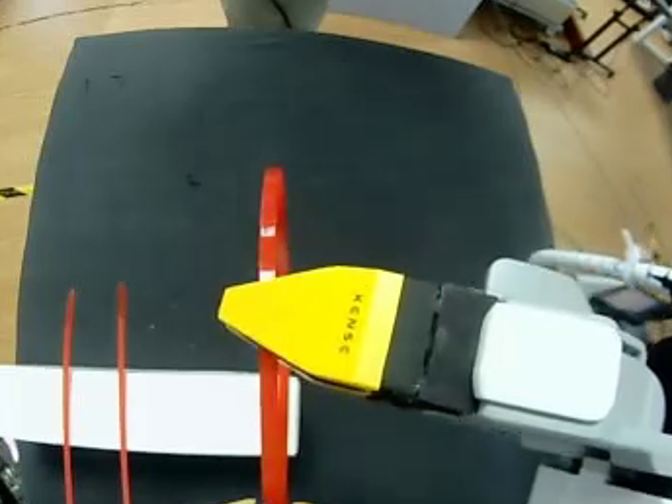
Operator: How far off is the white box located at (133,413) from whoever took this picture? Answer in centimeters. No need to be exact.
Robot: 27 cm
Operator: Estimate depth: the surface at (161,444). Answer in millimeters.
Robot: 266 mm
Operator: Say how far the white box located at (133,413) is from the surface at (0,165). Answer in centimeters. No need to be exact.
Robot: 137 cm
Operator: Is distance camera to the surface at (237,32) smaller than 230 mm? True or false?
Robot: False
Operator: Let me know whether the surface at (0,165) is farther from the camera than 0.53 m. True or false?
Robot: True
